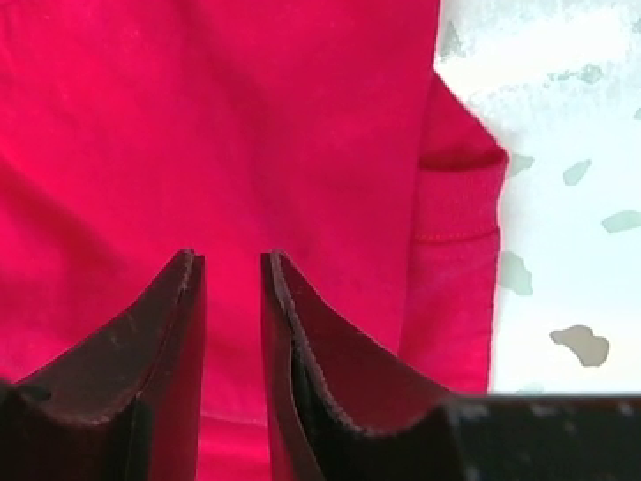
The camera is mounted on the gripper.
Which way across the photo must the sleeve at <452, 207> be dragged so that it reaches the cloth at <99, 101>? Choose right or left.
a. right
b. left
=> b. left
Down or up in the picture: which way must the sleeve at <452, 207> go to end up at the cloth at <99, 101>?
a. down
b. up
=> b. up
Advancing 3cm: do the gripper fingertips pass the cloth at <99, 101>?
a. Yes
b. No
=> b. No
